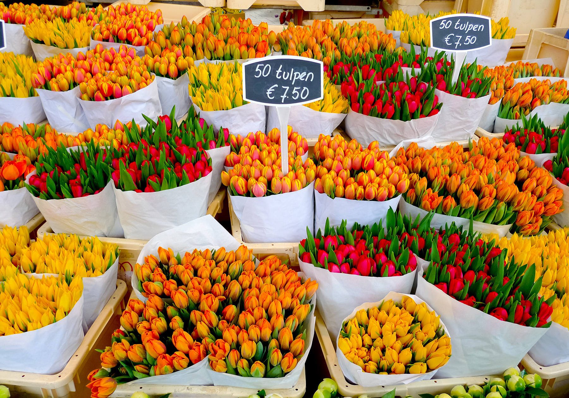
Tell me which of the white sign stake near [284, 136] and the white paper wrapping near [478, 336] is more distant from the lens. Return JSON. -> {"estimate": "white sign stake"}
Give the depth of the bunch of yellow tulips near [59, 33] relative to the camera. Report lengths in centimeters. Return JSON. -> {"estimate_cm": 182.9}
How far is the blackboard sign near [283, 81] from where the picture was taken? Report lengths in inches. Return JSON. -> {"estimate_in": 46.5}
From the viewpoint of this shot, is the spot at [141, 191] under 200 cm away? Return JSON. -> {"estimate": true}
